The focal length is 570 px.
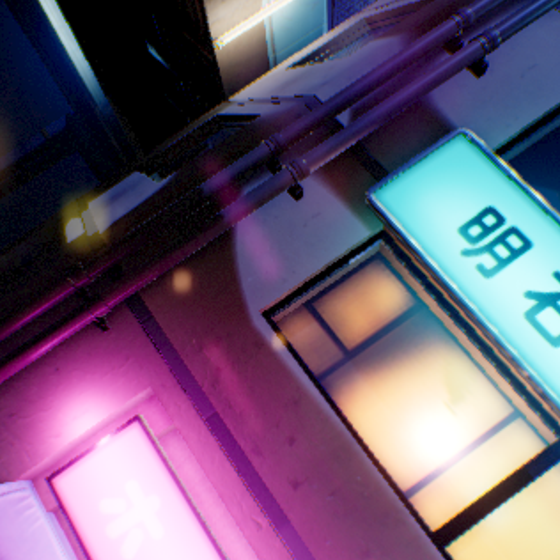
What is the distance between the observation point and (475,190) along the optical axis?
6.18 meters

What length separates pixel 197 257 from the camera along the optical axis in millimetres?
6193

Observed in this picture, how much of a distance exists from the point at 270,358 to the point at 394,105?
3.02 m

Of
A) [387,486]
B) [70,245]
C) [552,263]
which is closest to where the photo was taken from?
[387,486]

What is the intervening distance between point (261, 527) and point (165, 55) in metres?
11.9

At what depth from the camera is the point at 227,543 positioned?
557 centimetres

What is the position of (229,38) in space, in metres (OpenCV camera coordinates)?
(-0.98, -4.39, 10.63)

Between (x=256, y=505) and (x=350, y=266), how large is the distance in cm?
288

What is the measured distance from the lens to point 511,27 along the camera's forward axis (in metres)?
6.59

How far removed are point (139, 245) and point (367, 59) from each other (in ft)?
11.6

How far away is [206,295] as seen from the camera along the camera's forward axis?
19.8ft

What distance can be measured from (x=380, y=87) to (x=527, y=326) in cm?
319

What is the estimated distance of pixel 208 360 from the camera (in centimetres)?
575

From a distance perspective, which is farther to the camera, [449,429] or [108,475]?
[449,429]

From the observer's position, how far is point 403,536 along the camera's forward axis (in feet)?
16.5

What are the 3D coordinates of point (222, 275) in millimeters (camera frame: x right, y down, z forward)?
(-645, -33, 6096)

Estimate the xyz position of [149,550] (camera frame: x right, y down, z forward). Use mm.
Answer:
(-1255, 2584, 5171)

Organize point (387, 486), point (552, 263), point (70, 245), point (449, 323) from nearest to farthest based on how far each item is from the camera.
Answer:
1. point (387, 486)
2. point (552, 263)
3. point (449, 323)
4. point (70, 245)

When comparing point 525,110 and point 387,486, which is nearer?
point 387,486

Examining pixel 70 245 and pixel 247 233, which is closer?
pixel 247 233

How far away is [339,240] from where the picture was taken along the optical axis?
6.16 metres

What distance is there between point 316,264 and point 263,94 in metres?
3.82

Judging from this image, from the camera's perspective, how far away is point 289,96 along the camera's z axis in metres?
7.57
